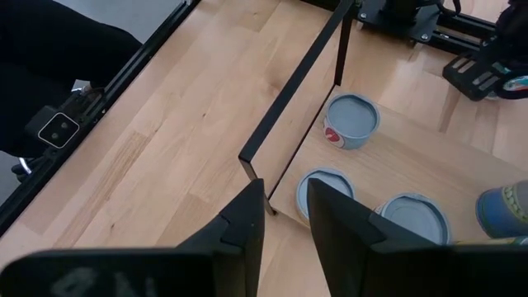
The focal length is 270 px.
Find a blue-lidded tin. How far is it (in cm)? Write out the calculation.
Position in the image: (503, 201)
Opposite edges: (502, 187), (502, 237)
Span in pixels = 237 - 187 = 50 px
Real span ≈ 5.4 cm
Depth = focal length * real span / span in pixels = 270 * 5.4 / 50 = 29.2 cm
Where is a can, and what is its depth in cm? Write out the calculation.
Position in the image: (351, 122)
Opposite edges: (343, 148), (359, 96)
Span in pixels = sqrt((359 - 343)^2 + (148 - 96)^2) = 54 px
Real span ≈ 6.9 cm
Depth = focal length * real span / span in pixels = 270 * 6.9 / 54 = 34.5 cm
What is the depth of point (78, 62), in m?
0.686
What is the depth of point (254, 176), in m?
0.215
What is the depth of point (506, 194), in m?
0.272
